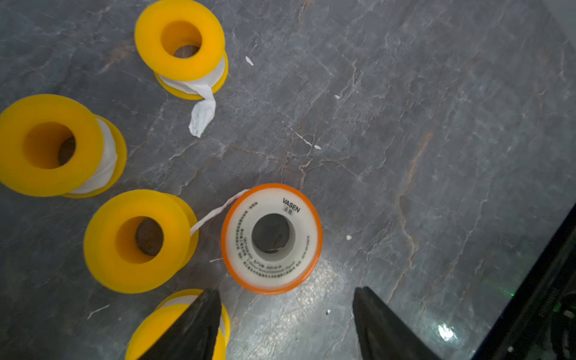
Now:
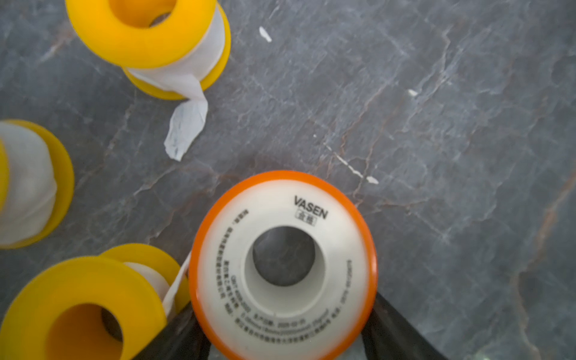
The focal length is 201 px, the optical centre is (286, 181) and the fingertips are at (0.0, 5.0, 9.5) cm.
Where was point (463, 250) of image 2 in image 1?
[370, 185]
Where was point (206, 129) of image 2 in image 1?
[215, 118]
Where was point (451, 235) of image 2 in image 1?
[363, 177]
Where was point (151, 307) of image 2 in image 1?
[183, 225]
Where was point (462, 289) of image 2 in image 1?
[370, 207]
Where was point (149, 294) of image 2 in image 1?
[182, 216]
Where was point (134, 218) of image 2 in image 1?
[170, 174]
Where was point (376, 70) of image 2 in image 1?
[316, 83]
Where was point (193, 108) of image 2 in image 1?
[206, 105]
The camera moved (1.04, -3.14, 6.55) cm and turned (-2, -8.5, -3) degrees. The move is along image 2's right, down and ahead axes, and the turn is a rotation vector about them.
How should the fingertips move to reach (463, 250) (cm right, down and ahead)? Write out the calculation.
Match in image 1: (370, 185)
Lens distortion: small
With the camera's turn undone = (370, 185) rotated by (2, 8.5, 3) degrees = (407, 184)
Shift in y = 184 - 250 = -66 px
Pixels from centre = 184 - 181 = 3 px
Depth = (focal length * move down - pixels from centre * move ahead) / shift = (201 * (-3.14) - 3 * 6.55) / (-66) = (-631.14 - 19.65) / (-66) = -650.79 / (-66) = 9.9 cm
Right of the camera: about 8.7 cm
Down from the camera: about 3.1 cm
From the fingertips = (right, down, depth) - fingertips = (8.7, 3.1, 9.9) - (0.0, 5.0, 9.5) = (8.7, -1.9, 0.4) cm
Would closing now pinch that exact spot? no
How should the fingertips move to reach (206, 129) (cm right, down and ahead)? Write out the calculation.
Match in image 1: (215, 118)
Lens distortion: small
With the camera's turn undone = (215, 118) rotated by (2, 8.5, 3) degrees = (250, 110)
Shift in x = 250 - 206 = 44 px
Pixels from centre = 250 - 286 = -36 px
Depth = (focal length * move right - pixels from centre * move ahead) / shift = (201 * 1.04 - (-36) * 6.55) / 44 = (209.04 - (-235.8)) / 44 = 444.84 / 44 = 10.1 cm
Right of the camera: about -4.0 cm
Down from the camera: about -2.4 cm
From the fingertips = (right, down, depth) - fingertips = (-4.0, -2.4, 10.1) - (0.0, 5.0, 9.5) = (-4.0, -7.4, 0.6) cm
Would closing now pinch that exact spot? no
